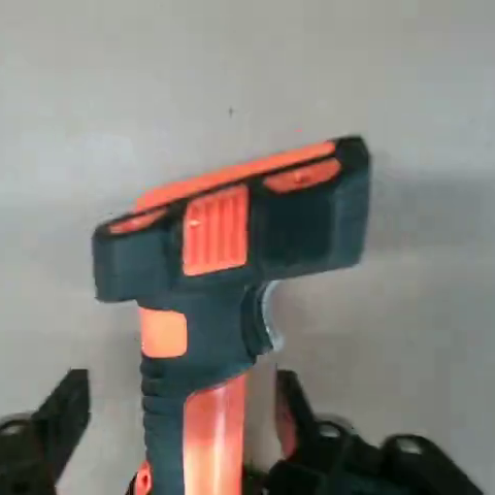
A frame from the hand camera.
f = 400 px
Please tell me how far I should go up or down in the gripper's frame to center on the orange-and-black handheld scanner at (229,232). Report lengths in millimetres. Tell me briefly.
Roughly 60 millimeters up.
How far sideways must you move the gripper to be aligned with the orange-and-black handheld scanner at (229,232)? Report lengths in millimetres. Tell me briefly.
Approximately 16 millimeters right.
Estimate the distance between the camera and the orange-and-black handheld scanner at (229,232). Report lengths in millimetres. Tell me briefly.
129 millimeters or so.
